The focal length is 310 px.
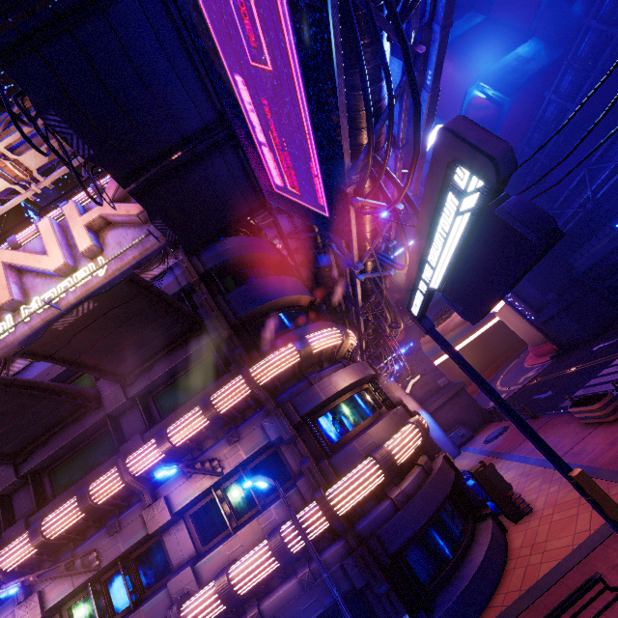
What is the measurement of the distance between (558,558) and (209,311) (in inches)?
529

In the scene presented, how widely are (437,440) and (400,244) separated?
2390 centimetres

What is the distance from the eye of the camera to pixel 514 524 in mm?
11039

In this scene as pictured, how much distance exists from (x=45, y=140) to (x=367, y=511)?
13021 mm

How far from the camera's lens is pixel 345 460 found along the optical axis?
1018 cm

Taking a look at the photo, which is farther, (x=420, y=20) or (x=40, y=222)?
(x=40, y=222)

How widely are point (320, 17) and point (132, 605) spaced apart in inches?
641

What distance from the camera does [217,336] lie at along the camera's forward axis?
41.5 feet

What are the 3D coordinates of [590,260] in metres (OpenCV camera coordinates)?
(26.49, -4.59, 29.08)

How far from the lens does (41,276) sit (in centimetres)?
1427

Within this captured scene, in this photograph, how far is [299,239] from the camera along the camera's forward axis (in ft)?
55.8

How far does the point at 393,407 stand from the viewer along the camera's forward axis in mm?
12914

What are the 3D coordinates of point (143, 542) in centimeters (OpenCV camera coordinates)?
(-571, 804, 1066)

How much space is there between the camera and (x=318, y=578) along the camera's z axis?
910 centimetres

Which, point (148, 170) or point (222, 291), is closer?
point (148, 170)

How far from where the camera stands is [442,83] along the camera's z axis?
117 ft

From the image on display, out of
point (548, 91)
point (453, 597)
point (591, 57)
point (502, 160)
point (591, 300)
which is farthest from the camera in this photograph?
point (591, 300)

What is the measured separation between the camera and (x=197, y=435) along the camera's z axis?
35.8ft

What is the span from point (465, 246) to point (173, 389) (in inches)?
489

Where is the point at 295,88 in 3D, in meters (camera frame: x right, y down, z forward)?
(-0.29, -4.98, 6.97)

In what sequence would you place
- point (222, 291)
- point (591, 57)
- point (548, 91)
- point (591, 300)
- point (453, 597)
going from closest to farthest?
1. point (453, 597)
2. point (222, 291)
3. point (591, 57)
4. point (548, 91)
5. point (591, 300)

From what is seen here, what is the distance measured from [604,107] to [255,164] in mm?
35059
